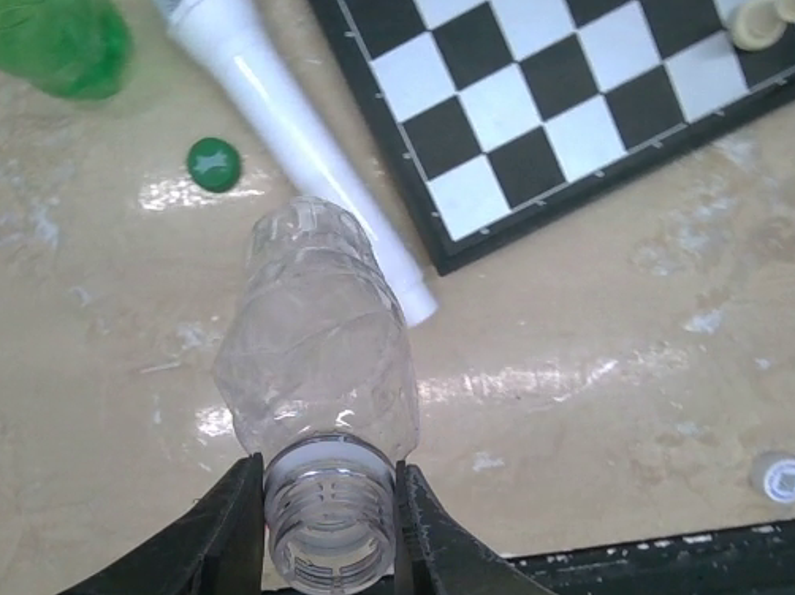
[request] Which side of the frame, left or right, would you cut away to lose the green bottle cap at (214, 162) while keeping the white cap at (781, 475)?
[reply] Left
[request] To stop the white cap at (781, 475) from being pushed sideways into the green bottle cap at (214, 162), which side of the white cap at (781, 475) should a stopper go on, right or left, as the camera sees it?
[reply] Left
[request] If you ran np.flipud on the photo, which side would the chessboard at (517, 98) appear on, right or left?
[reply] Right
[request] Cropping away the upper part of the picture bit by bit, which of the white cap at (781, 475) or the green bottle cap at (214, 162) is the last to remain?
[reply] The white cap
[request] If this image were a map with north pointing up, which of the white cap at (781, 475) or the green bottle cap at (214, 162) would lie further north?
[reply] The green bottle cap
